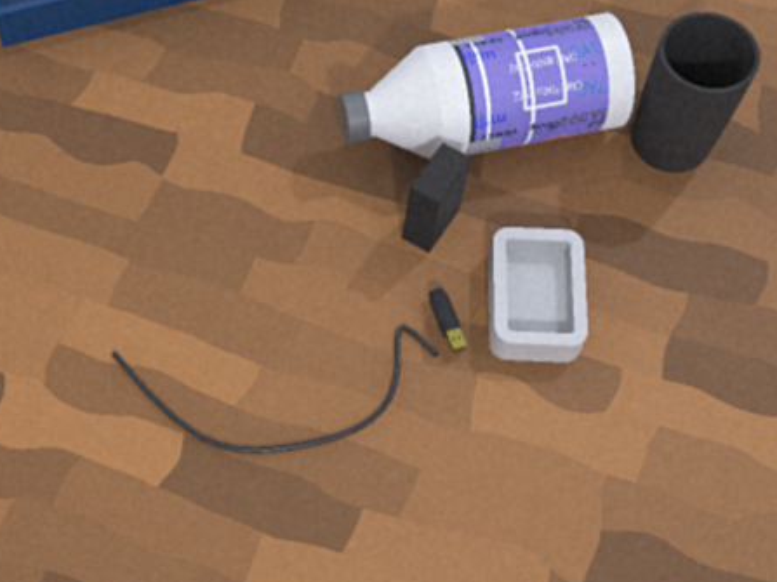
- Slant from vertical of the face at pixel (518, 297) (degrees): 90°
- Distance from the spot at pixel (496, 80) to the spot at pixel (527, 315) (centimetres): 13.5 centimeters
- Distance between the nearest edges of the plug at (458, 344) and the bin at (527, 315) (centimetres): 1.5 centimeters
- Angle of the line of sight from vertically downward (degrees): 30°
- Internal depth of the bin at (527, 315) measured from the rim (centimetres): 1.4 centimeters
